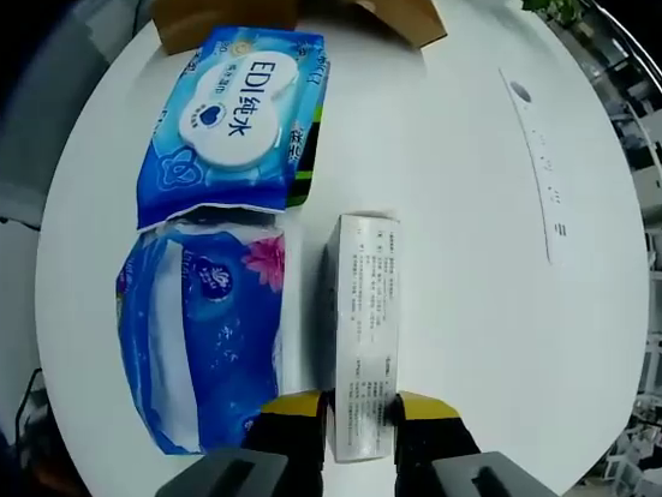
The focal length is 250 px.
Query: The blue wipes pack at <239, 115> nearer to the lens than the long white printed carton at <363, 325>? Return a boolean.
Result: false
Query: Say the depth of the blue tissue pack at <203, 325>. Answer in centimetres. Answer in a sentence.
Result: The blue tissue pack at <203, 325> sits 9.6 cm from the camera.
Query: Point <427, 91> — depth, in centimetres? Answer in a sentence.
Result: Relative to the camera, point <427, 91> sits at a depth of 20.5 cm.
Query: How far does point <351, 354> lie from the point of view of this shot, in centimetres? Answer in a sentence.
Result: The distance between the lens and point <351, 354> is 9.6 cm.
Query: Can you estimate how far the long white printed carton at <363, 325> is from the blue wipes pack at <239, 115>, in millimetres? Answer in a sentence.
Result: The actual distance between the blue wipes pack at <239, 115> and the long white printed carton at <363, 325> is close to 144 mm.
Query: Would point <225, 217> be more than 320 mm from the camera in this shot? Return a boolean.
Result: false
